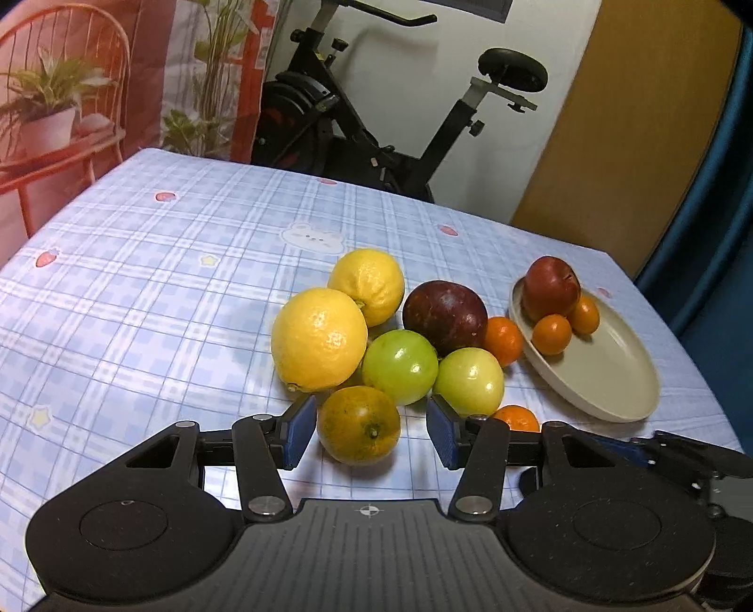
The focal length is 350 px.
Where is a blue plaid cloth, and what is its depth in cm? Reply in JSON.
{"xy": [142, 293], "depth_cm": 23.3}
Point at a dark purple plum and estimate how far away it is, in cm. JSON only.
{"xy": [445, 317], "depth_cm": 22.7}
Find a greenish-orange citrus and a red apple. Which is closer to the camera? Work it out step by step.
Greenish-orange citrus: pixel (358, 424), depth ~ 16.3 cm
Red apple: pixel (550, 293), depth ~ 29.8 cm
Compare the depths: 16.3 < 29.8
Closer: greenish-orange citrus
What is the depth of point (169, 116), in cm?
71.4
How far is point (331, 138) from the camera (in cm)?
108.1
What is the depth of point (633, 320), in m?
0.42
